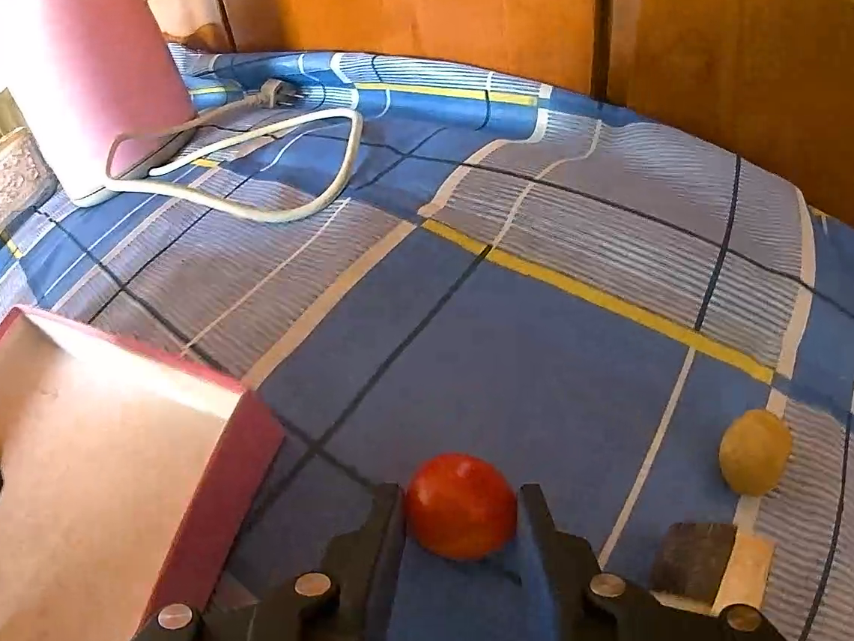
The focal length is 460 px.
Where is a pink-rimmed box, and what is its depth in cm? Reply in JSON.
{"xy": [243, 450], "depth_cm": 12.3}
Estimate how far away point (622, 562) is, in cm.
12.1
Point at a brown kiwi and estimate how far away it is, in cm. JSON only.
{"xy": [754, 450], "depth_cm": 12.0}
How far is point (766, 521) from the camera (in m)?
0.12
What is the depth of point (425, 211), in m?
0.21
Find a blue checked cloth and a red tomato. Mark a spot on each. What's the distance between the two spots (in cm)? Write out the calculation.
Blue checked cloth: at (543, 330), depth ≈ 17.0 cm
Red tomato: at (461, 506), depth ≈ 11.3 cm
Offset across the image ≈ 5.8 cm
Depth offset = 17.0 − 11.3 = 5.7 cm
Total distance = √(offset across the image² + depth offset²) = √(5.8² + 5.7²) = 8.1 cm
